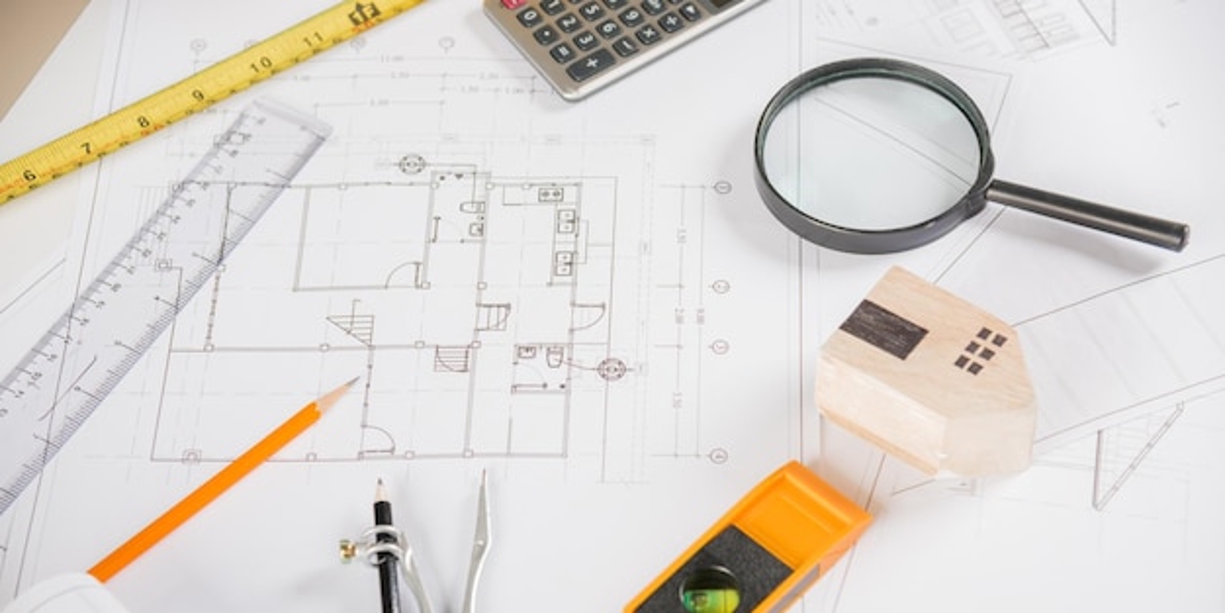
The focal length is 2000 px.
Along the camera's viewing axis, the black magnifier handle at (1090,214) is 77.4 centimeters out.
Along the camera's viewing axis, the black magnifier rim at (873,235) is 76.6 centimeters out.
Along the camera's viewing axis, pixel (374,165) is 82.5 centimeters out.
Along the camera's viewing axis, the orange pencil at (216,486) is 74.9 centimeters out.
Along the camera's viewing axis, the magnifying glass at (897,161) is 78.8 centimeters out.
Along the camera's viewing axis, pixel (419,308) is 78.9 centimeters out.
